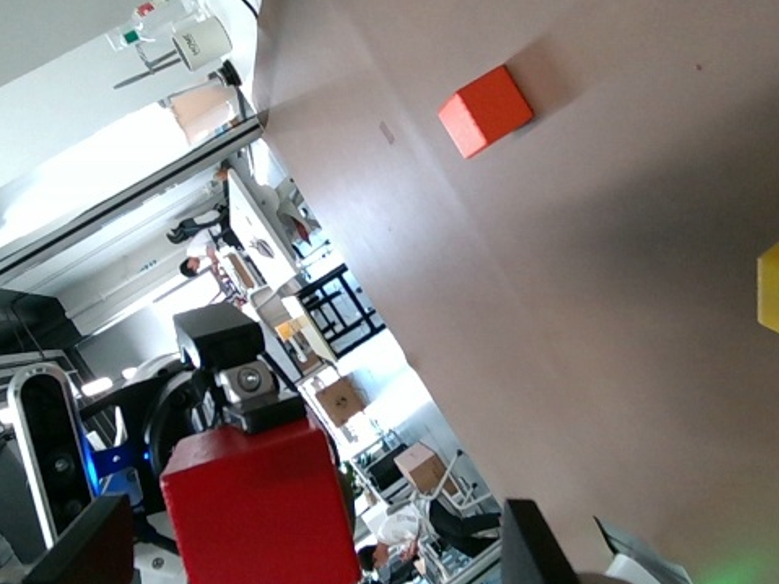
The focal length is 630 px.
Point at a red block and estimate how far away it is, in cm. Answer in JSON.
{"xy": [261, 518], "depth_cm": 25.5}
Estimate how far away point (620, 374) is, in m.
0.629
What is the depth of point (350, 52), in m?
0.767
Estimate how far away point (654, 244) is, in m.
0.469
